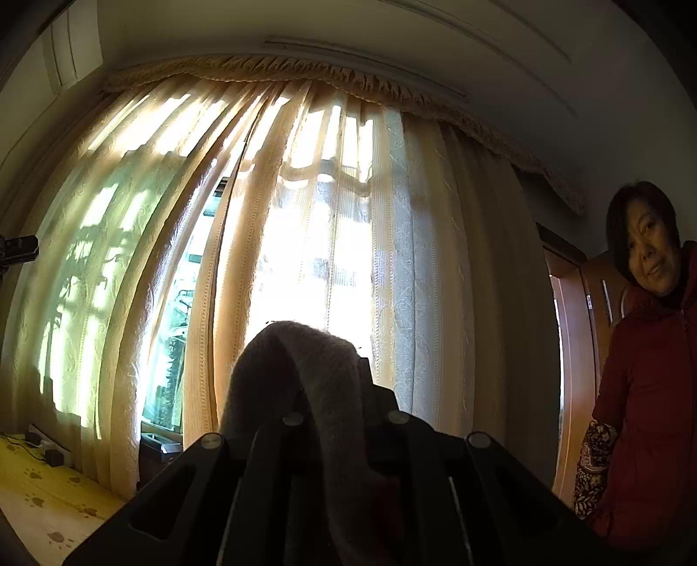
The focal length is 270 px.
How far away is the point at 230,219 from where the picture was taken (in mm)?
631

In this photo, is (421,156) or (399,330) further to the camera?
(421,156)

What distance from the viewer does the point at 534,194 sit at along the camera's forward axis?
1240 millimetres

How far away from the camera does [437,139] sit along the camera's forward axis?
38.12 inches

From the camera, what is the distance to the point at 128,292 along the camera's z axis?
20.26 inches

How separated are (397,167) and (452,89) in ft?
3.139

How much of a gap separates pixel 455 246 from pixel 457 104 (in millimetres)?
1012

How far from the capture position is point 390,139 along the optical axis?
2.754 ft

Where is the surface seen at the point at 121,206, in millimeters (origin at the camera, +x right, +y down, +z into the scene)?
(-714, -288, 601)

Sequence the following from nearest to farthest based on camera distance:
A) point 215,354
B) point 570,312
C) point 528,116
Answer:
point 215,354 → point 528,116 → point 570,312

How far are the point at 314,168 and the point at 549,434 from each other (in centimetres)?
118.4

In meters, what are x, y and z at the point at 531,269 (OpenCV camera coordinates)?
(0.718, -0.101, 0.831)

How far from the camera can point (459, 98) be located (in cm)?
114.2

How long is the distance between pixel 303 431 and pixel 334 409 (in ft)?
0.040

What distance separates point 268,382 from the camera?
10.0 cm

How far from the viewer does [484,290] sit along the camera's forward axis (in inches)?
29.79

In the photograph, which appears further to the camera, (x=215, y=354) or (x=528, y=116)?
(x=528, y=116)
